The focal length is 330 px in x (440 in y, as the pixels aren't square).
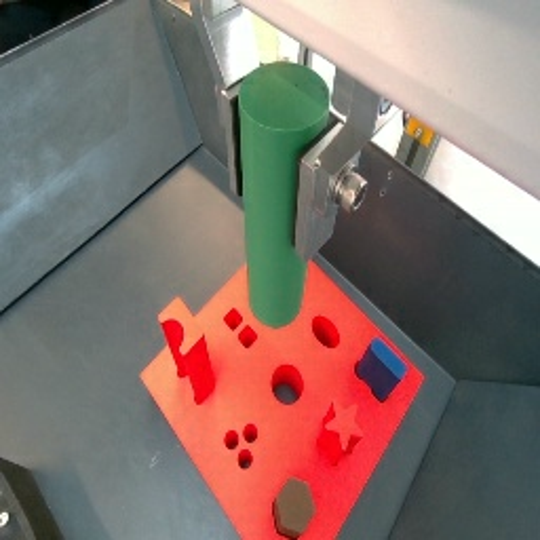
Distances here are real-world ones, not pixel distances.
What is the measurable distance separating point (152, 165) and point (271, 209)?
0.470 meters

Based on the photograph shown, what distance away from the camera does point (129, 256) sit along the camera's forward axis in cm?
49.3

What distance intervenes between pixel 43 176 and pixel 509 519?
24.58 inches

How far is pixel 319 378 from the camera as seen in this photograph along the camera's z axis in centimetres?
36.9

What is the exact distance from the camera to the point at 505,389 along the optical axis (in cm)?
37.3

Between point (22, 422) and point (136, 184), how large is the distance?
0.293 meters

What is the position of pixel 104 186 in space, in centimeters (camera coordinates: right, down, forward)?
(-24.9, -9.7, 51.0)

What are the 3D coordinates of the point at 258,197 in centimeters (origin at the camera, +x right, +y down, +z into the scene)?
(-0.2, -2.2, 13.2)

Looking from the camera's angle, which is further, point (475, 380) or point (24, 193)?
point (24, 193)

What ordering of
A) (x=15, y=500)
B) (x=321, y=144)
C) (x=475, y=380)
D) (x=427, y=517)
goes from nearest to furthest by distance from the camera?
(x=321, y=144), (x=15, y=500), (x=427, y=517), (x=475, y=380)

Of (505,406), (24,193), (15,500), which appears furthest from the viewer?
(24,193)

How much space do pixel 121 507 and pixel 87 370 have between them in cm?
13.6

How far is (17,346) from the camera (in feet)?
1.403

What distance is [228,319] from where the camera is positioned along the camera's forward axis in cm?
41.1

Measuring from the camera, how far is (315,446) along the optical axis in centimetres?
33.9

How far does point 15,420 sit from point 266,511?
1.020 ft

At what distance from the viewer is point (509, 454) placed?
0.326 meters

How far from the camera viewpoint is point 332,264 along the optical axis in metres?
0.500

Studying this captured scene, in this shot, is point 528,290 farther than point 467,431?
No

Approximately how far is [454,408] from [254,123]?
40.4 centimetres

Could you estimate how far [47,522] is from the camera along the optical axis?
0.330 meters

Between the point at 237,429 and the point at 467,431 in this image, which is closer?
the point at 237,429

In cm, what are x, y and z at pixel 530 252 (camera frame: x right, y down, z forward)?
(41.4, -2.1, 50.6)
